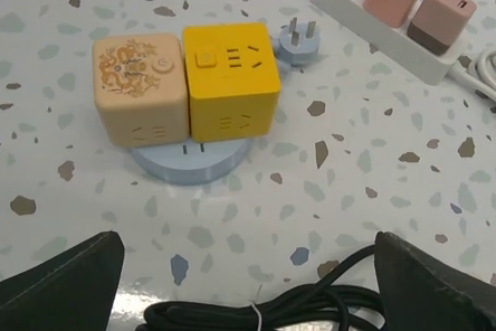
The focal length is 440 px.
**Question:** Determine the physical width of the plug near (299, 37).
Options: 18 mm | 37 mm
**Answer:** 37 mm

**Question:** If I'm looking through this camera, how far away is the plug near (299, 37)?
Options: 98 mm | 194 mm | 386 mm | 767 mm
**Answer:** 386 mm

